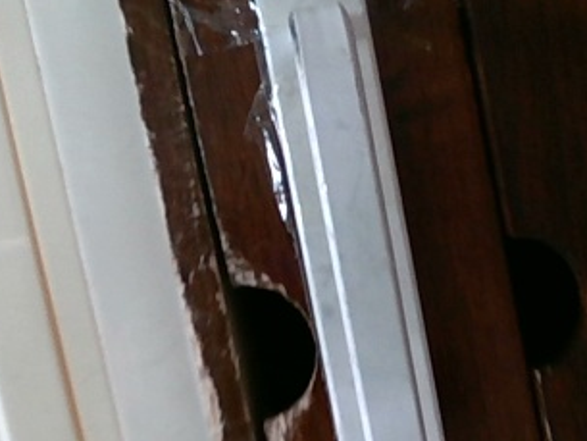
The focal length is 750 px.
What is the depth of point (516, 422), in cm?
22.3
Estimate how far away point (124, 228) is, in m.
0.225
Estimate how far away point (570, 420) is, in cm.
22.5
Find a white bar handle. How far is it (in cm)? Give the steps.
Pixel: (362, 318)
Edge pixels: (314, 316), (418, 297)
Apparent size = sqrt((418 - 314)^2 + (316 - 297)^2) = 106 px
Actual size: about 2.9 cm
Depth = focal length * actual size / apparent size = 750 * 2.9 / 106 = 20.5 cm
